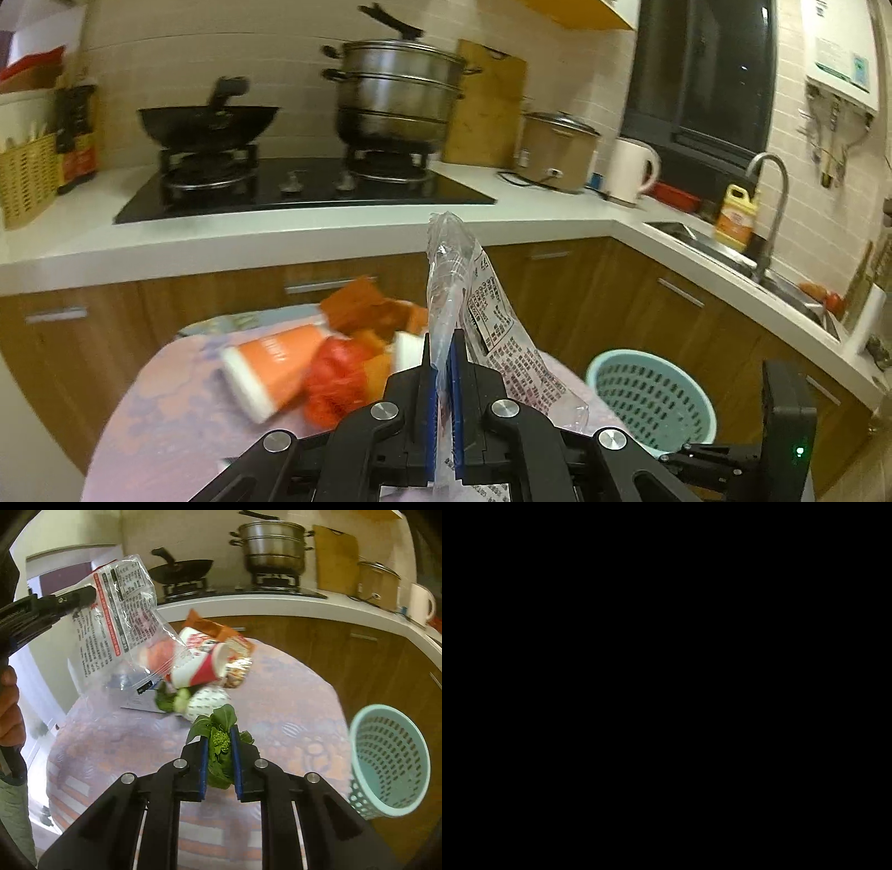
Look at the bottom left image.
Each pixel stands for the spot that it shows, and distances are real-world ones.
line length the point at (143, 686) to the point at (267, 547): 68.2 centimeters.
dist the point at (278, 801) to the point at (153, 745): 21.4 centimeters.
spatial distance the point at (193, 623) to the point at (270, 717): 21.9 centimeters.
